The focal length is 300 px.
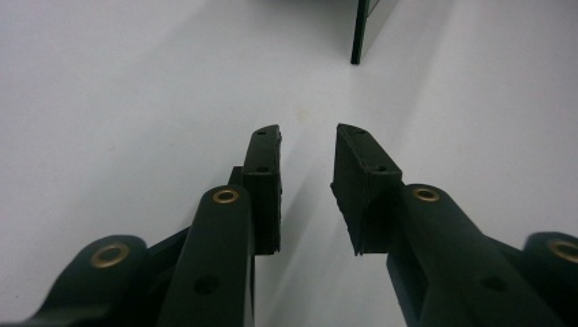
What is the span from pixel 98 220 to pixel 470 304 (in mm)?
123

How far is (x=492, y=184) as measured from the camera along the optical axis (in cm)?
14.9

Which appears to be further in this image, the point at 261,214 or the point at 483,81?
the point at 483,81

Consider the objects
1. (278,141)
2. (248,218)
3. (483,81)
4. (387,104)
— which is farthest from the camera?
(483,81)

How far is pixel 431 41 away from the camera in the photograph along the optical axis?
19.4cm

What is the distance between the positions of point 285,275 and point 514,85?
0.186 m

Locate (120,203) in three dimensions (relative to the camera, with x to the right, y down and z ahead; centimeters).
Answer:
(-6.8, 1.6, 11.8)

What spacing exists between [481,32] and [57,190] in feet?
0.873

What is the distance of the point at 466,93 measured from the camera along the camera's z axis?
17.6 cm

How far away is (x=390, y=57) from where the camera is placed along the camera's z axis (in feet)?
0.593

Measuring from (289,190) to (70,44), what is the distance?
0.449 ft

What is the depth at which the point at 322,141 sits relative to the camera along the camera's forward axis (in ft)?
0.478

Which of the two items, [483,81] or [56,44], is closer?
[56,44]

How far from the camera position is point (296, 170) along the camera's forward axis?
137 millimetres

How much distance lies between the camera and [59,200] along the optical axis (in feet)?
0.379

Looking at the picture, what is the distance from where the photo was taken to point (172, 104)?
144 millimetres

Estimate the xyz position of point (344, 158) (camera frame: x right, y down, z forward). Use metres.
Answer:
(0.018, -0.002, 0.097)

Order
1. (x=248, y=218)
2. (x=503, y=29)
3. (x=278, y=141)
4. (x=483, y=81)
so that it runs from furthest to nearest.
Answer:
(x=503, y=29) > (x=483, y=81) > (x=278, y=141) > (x=248, y=218)

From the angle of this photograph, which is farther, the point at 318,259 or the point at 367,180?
the point at 318,259

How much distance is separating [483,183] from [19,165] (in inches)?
8.30

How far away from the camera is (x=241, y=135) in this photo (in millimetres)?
141

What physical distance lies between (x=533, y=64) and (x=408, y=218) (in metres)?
0.206

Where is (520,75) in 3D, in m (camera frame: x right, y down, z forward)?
(0.150, -0.057, 0.191)
